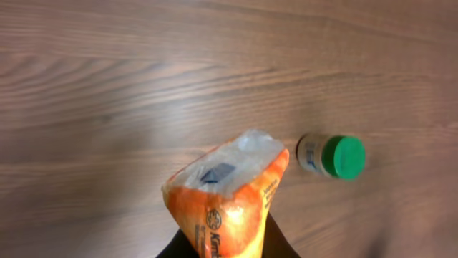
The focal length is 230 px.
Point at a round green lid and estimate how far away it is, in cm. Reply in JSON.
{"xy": [344, 153], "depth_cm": 33.9}
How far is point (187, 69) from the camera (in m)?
0.331
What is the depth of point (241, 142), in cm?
9.4
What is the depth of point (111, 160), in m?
0.296
